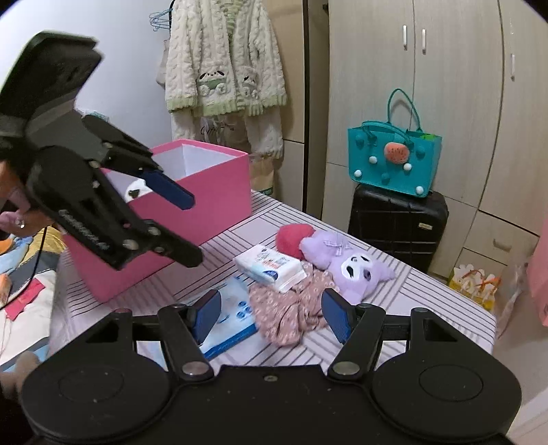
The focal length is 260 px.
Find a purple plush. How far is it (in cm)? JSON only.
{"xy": [356, 272], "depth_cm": 26.6}
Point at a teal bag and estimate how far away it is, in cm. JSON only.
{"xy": [410, 176], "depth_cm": 72.5}
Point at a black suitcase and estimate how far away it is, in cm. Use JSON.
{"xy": [404, 226], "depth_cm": 78.1}
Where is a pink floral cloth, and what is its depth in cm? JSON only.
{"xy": [286, 316], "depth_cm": 23.1}
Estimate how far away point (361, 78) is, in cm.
80.3
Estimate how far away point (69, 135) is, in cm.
12.2
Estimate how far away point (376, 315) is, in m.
0.089
